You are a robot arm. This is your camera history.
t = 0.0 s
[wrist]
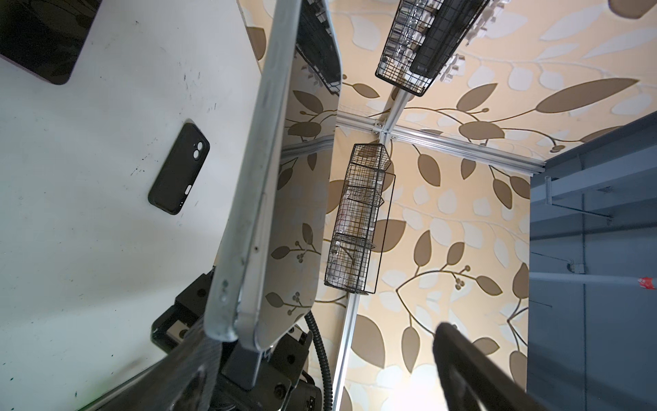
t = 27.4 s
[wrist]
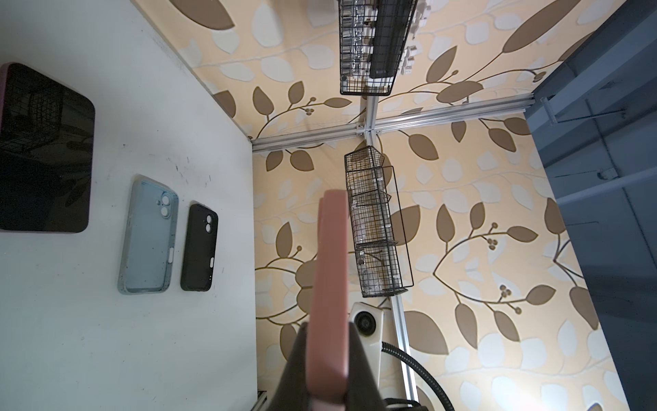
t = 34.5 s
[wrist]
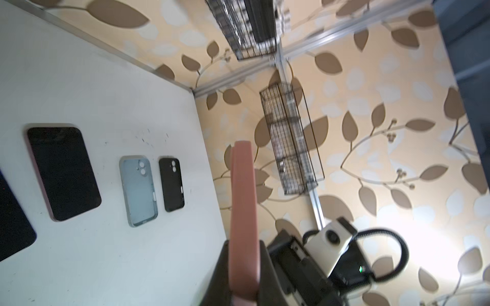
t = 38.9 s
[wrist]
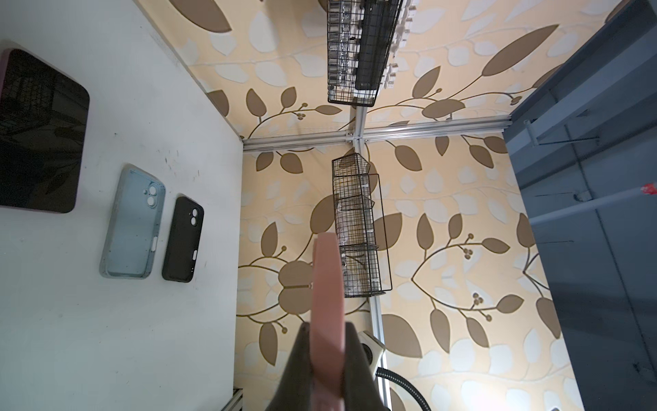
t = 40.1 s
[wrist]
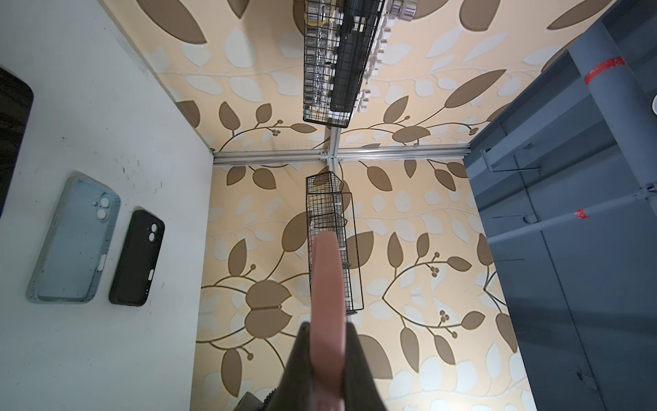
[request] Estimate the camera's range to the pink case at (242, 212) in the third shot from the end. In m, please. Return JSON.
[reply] {"value_m": 0.069}
